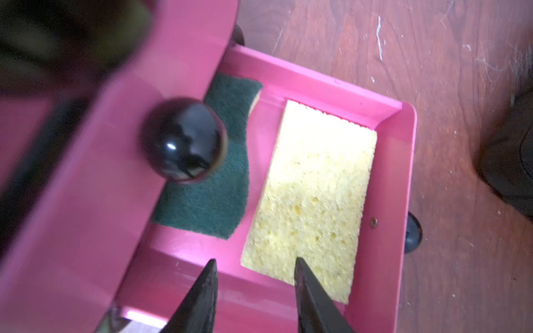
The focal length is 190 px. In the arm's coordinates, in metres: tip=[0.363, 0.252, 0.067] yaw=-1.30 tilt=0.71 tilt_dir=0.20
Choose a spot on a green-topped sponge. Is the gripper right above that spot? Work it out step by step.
Green-topped sponge: pixel (218, 184)
Spot straight below the gripper: (255, 256)
Gap right in the picture ≈ -0.026 m
Gap up in the picture ≈ 0.044 m
Picture right, in the arm's axes = (cos(yaw), sin(yaw)) = (cos(-1.30), sin(-1.30)) = (0.267, -0.964)
Picture up, in the arm's axes = (-sin(yaw), cos(yaw)) = (0.964, 0.267)
Move = gap right × picture right + gap up × picture up = -0.026 × (0.267, -0.964) + 0.044 × (0.964, 0.267) = (0.035, 0.037) m
Target = tip + move = (0.363, 0.252) + (0.035, 0.037) = (0.398, 0.289) m
Length of the move = √(0.035² + 0.037²) = 0.051 m
Lined up (within 0.02 m)? 0.051 ≥ 0.02, so no
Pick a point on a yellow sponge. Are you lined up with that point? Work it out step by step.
Yellow sponge: pixel (314, 184)
Spot straight below the gripper: (255, 256)
Gap right in the picture ≈ 0.043 m
Gap up in the picture ≈ 0.046 m
Picture right, in the arm's axes = (cos(yaw), sin(yaw)) = (cos(-1.30), sin(-1.30)) = (0.267, -0.964)
Picture up, in the arm's axes = (-sin(yaw), cos(yaw)) = (0.964, 0.267)
Move = gap right × picture right + gap up × picture up = 0.043 × (0.267, -0.964) + 0.046 × (0.964, 0.267) = (0.056, -0.029) m
Target = tip + move = (0.363, 0.252) + (0.056, -0.029) = (0.419, 0.223) m
Length of the move = √(0.056² + (-0.029)²) = 0.063 m
Lined up (within 0.02 m)? 0.063 ≥ 0.02, so no
